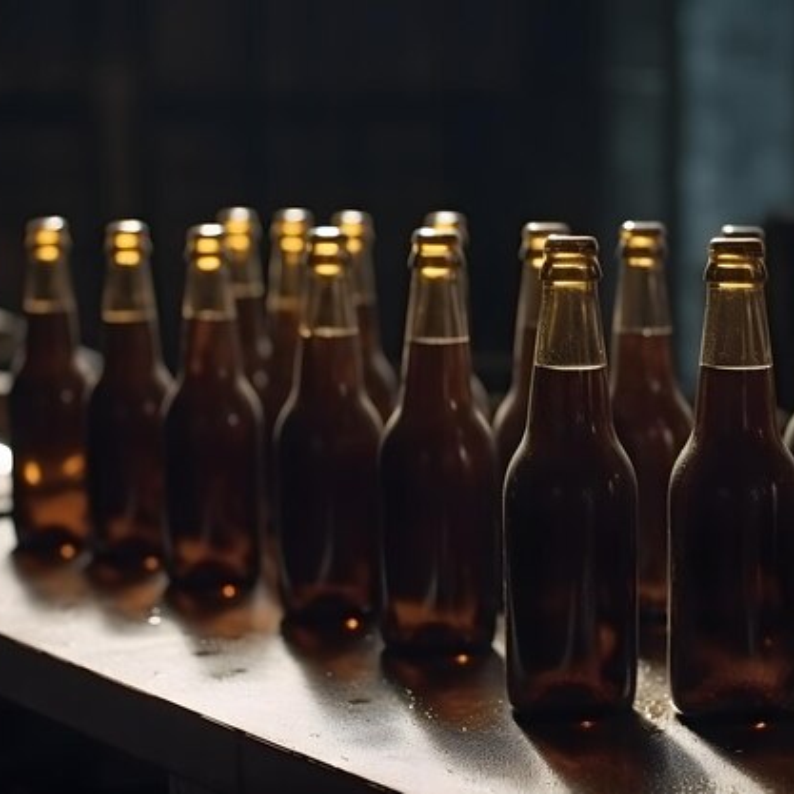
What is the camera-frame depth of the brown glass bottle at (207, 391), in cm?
183.0
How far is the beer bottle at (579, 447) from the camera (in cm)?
150.8
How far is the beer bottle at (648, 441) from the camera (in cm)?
169.6
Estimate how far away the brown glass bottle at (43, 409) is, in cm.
196.9
